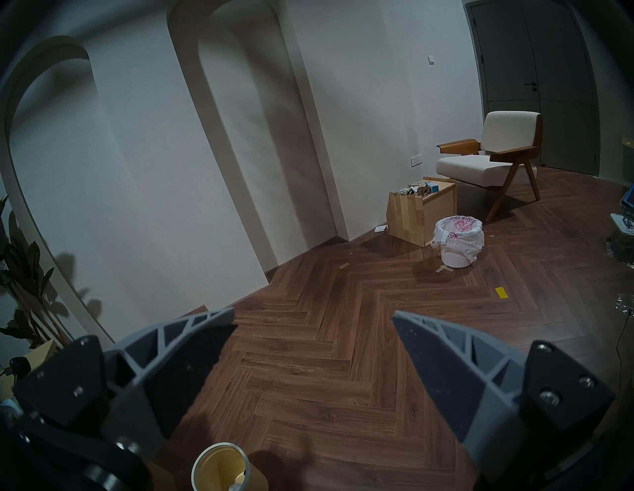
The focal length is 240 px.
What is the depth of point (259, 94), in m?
1.632
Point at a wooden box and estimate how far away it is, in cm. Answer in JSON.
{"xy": [412, 215], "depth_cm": 168.1}
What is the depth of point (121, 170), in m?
1.365
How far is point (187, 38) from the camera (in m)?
1.304
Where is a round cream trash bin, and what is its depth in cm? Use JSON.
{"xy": [223, 468], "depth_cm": 71.8}
